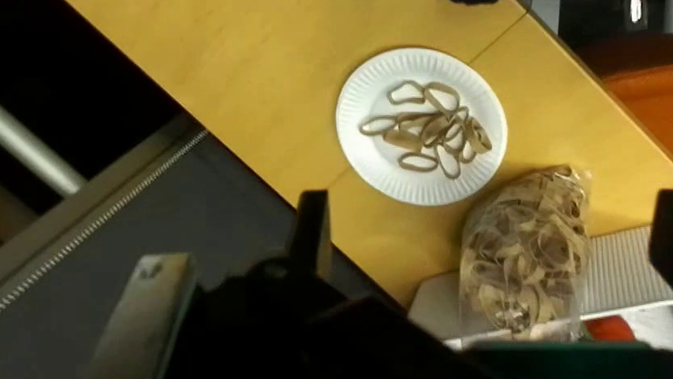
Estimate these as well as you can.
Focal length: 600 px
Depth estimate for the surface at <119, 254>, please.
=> About 799 millimeters
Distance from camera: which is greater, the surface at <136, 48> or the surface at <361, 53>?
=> The surface at <136, 48>
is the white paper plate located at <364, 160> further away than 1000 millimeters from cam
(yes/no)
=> No
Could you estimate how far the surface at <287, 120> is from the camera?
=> About 854 millimeters
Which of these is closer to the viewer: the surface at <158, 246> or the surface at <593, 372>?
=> The surface at <593, 372>
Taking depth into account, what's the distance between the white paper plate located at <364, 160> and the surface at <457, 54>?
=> About 206 millimeters
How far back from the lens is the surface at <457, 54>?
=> About 711 millimeters
